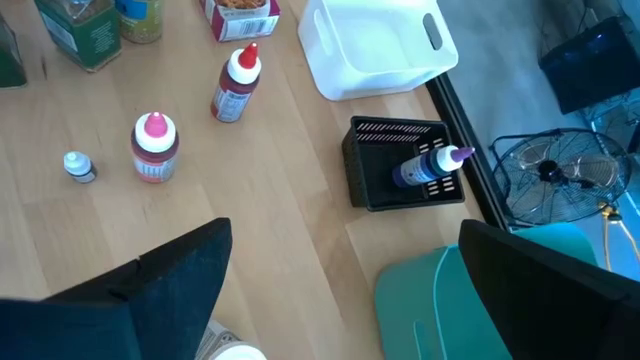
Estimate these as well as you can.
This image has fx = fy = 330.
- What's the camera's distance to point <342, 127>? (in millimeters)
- The depth is 434mm.
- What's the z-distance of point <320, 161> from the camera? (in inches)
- I'd say 16.0in.
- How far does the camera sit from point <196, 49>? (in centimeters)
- About 37.2cm from the camera.
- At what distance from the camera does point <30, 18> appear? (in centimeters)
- That's 30.7cm.
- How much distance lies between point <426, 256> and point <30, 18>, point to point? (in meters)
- Roughly 0.445m in a straight line.
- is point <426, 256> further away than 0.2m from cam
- yes
